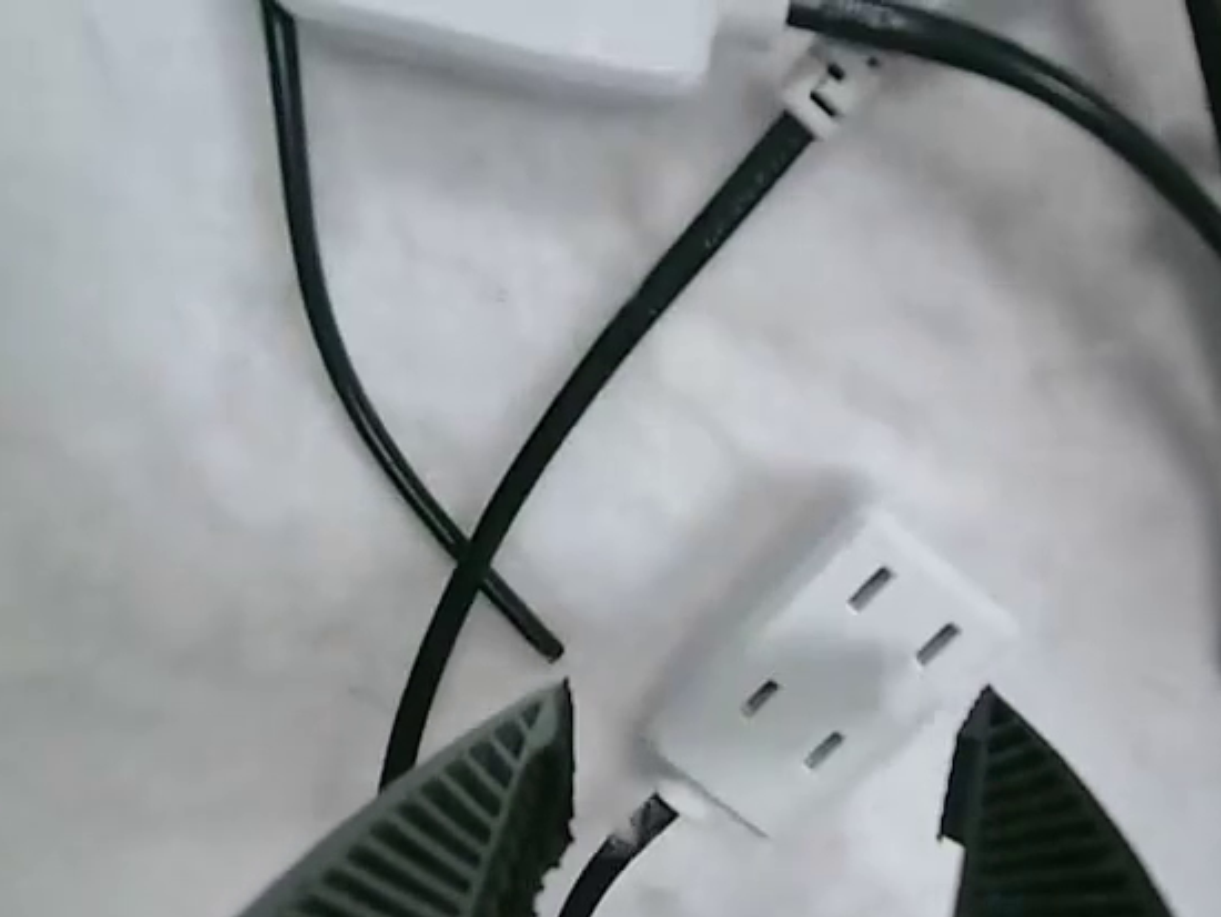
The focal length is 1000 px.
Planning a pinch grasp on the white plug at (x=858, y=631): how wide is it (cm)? Around 3.4 centimetres across.
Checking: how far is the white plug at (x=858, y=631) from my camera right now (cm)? I'd say 14.9 centimetres.
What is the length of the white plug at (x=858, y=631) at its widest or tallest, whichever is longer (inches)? 2.1 inches or so.
